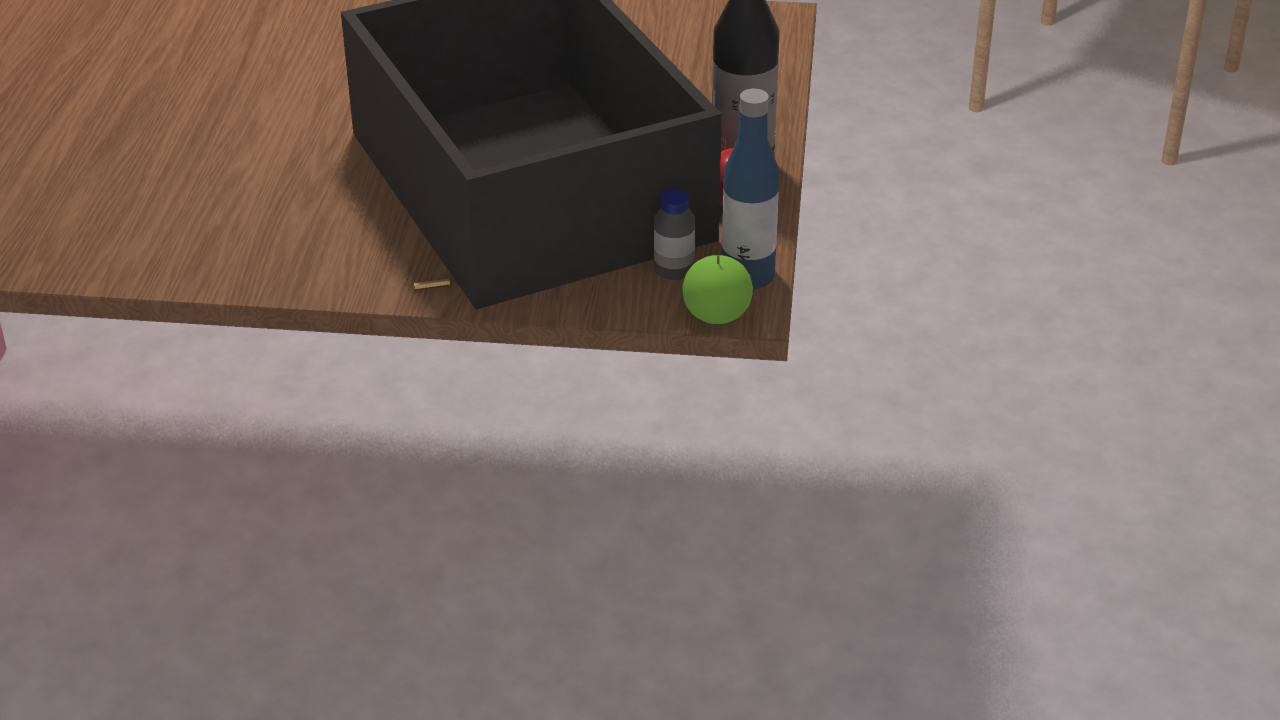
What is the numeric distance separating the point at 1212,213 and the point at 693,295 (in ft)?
5.826

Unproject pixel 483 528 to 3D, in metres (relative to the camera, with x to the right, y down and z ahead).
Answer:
(-0.230, 0.248, 3.107)

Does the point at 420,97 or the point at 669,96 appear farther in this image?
the point at 420,97

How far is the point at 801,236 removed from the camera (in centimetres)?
369.1

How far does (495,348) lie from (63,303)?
117.1 cm

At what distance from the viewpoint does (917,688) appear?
2.854 metres

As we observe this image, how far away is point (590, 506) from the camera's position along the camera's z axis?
3.144 m

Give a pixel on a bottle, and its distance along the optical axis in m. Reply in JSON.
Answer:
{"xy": [751, 193], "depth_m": 2.265}

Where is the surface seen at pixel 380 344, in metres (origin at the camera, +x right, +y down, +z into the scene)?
(-0.425, -0.025, 3.454)

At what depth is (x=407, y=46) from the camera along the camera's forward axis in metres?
2.546

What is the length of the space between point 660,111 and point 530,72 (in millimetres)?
277

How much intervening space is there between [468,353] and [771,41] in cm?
117.3

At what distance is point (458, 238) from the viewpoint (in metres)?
2.302

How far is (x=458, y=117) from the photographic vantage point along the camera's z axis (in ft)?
8.608

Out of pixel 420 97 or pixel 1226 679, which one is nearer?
pixel 420 97

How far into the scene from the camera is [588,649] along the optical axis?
291.4cm

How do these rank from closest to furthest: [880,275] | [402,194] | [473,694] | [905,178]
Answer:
1. [402,194]
2. [473,694]
3. [880,275]
4. [905,178]

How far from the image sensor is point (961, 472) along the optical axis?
3200 mm
